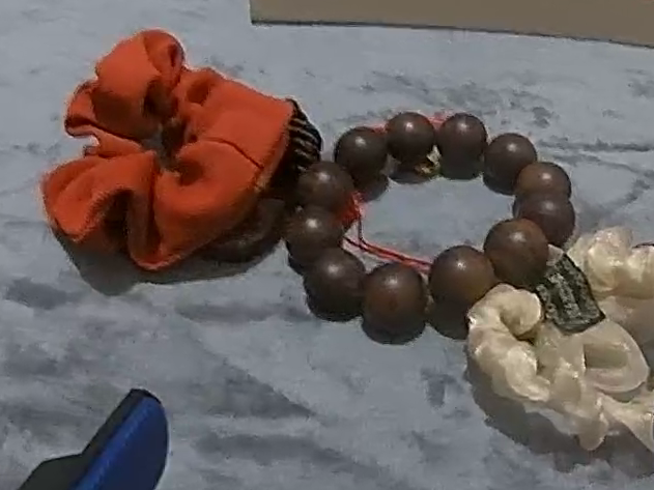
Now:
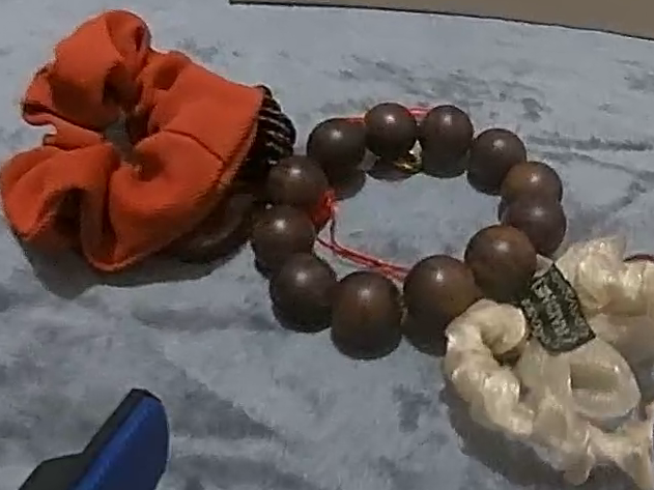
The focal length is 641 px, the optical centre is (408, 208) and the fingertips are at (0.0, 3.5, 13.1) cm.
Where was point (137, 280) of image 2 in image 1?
[178, 278]
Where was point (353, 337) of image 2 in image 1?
[382, 324]
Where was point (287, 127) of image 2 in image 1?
[314, 136]
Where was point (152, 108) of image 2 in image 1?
[188, 120]
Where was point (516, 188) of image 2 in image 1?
[528, 186]
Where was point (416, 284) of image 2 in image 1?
[439, 273]
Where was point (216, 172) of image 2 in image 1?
[252, 176]
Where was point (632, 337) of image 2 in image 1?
[640, 318]
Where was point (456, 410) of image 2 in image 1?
[478, 386]
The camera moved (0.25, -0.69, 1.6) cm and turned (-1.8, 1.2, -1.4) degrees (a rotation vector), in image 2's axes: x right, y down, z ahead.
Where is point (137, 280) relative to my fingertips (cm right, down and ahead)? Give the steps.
Same point in image 1: (178, 278)
Lens distortion: large, but it mostly cancels out here
With the camera's turn undone = (178, 278) rotated by (1.8, -1.2, 1.4) degrees = (162, 252)
Disparity in y = 252 - 280 = -28 px
Pixels from centre = 252 - 208 = 44 px
Depth = (focal length × move down - pixels from centre × move ahead) / disparity = (641 × (-0.69) - 44 × 1.6) / (-28) = (-442.29 - 70.4) / (-28) = -512.69 / (-28) = 18.3 cm
Right of the camera ≈ -8.3 cm
Down from the camera ≈ 2.2 cm
Offset = (right, down, depth) - fingertips = (-8.3, 2.2, 18.3) - (0.0, 3.5, 13.1) = (-8.3, -1.3, 5.2) cm
Between the fingers? no
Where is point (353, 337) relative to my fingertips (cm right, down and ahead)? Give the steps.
Same point in image 1: (382, 324)
Lens distortion: small
With the camera's turn undone = (382, 324) rotated by (1.8, -1.2, 1.4) degrees = (366, 303)
Disparity in y = 303 - 337 = -34 px
Pixels from centre = 303 - 208 = 95 px
Depth = (focal length × move down - pixels from centre × move ahead) / disparity = (641 × (-0.69) - 95 × 1.6) / (-34) = (-442.29 - 152) / (-34) = -594.29 / (-34) = 17.5 cm
Right of the camera = (x - centre x) × depth / focal length = (353 - 408) × 17.5 / 641 = -1.5 cm
Down from the camera = (y - centre y) × depth / focal length = (337 - 208) × 17.5 / 641 = 3.5 cm
Offset = (right, down, depth) - fingertips = (-1.5, 3.5, 17.5) - (0.0, 3.5, 13.1) = (-1.5, 0.0, 4.4) cm
Between the fingers? no
